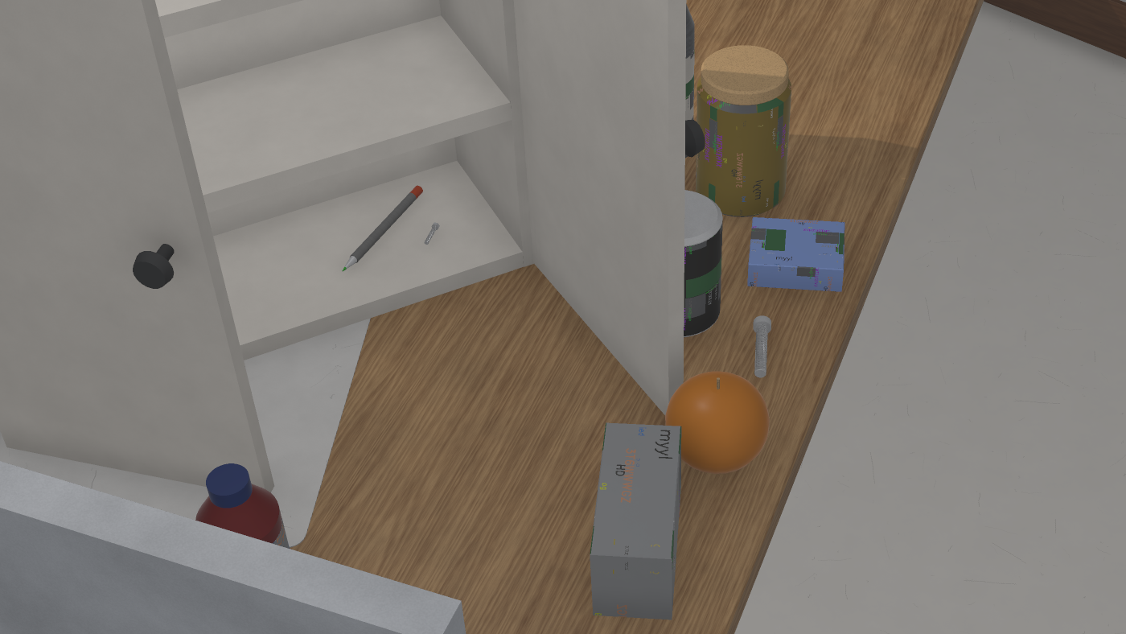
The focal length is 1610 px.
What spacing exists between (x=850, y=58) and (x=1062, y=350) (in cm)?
78.7

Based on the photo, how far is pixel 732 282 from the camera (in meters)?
1.436

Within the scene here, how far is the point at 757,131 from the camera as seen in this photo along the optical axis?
4.700ft

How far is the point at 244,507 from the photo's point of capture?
1.118 m

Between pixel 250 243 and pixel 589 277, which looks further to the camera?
pixel 250 243

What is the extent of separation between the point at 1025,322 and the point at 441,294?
118.5 centimetres

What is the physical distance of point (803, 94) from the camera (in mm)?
1648

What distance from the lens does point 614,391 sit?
1.341 metres

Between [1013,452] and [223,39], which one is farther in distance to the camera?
[1013,452]

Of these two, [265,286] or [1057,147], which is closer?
[265,286]

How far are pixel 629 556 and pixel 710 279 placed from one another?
0.313 meters

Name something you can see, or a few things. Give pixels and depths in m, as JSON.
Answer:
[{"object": "box", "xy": [796, 254], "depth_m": 1.420}, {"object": "bolt", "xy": [761, 344], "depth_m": 1.357}]

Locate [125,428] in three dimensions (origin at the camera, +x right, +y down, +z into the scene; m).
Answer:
(-0.342, 0.087, 1.255)

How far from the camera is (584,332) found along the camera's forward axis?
1.396 meters

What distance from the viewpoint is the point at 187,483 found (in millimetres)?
1280

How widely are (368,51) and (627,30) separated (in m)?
0.368

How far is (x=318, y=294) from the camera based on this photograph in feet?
4.662

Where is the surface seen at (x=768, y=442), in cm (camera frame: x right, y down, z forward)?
(16.5, 10.0, 129.0)
